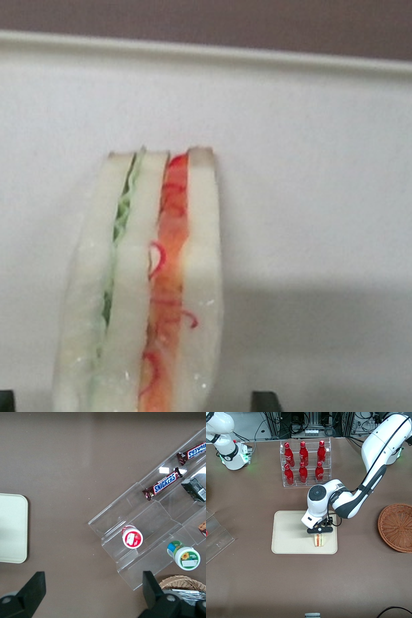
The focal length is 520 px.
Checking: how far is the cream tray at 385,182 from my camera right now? 23.7 cm
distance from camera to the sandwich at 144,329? 15.9 cm
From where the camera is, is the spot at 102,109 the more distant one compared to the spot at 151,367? yes
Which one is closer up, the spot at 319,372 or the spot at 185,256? the spot at 185,256
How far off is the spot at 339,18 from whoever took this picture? 23.7 cm
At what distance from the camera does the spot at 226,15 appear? 23.5 cm
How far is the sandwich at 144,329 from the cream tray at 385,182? 13.4 cm
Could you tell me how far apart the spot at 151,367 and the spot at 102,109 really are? 12.5 cm
